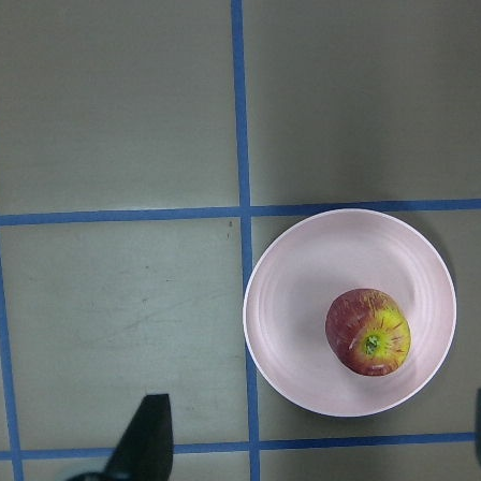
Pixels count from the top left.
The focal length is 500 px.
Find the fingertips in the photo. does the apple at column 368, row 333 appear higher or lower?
The apple at column 368, row 333 is higher in the photo.
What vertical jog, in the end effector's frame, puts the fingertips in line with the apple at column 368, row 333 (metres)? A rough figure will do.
Move 0.06 m down.
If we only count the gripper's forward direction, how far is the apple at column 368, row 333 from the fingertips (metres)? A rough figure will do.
Close to 0.25 m.
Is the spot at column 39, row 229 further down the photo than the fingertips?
No.
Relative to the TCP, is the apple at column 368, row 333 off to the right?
Yes
